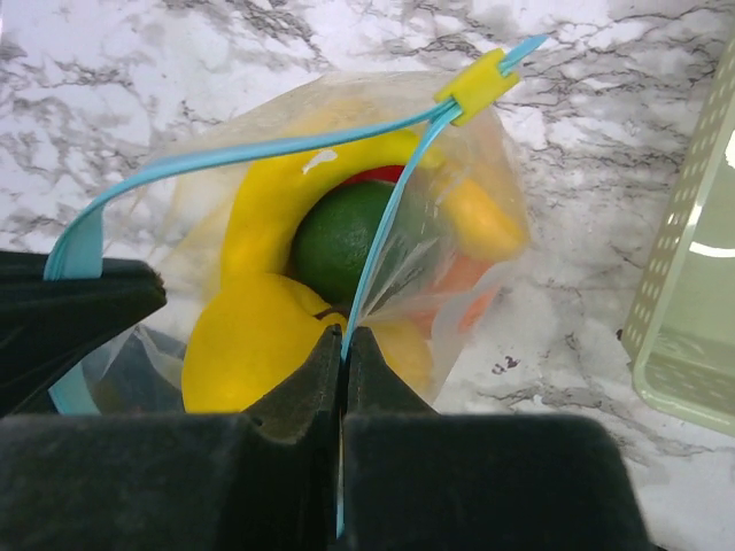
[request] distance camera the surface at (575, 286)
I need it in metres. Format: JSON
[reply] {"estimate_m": 0.321}
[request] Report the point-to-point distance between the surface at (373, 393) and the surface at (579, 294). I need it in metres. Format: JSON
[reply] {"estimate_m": 0.277}
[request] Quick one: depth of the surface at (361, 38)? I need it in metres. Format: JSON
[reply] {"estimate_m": 0.349}
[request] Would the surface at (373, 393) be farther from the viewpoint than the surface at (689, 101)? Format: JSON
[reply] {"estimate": false}
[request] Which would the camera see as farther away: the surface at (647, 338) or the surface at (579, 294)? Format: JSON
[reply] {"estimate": "surface at (579, 294)"}
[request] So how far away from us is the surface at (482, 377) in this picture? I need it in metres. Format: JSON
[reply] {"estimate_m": 0.349}
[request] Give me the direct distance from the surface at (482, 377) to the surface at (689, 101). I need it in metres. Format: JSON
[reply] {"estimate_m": 0.233}
